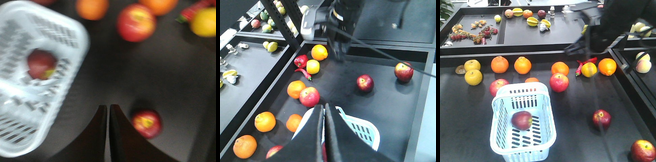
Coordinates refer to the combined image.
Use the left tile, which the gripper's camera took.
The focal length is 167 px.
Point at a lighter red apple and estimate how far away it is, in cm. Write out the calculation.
Location: (135, 22)
Endpoints: (120, 34), (151, 12)
Span in pixels = √((151 − 120)² + (34 − 12)²) = 38 px
Physical span ≈ 9.1 cm
Depth = focal length × physical span ÷ span in pixels = 167 × 9.1 ÷ 38 = 40.0 cm
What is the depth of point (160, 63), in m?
0.44
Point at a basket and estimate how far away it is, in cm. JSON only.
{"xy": [72, 37], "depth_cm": 36.5}
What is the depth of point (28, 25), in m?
0.38
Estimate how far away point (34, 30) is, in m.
0.41
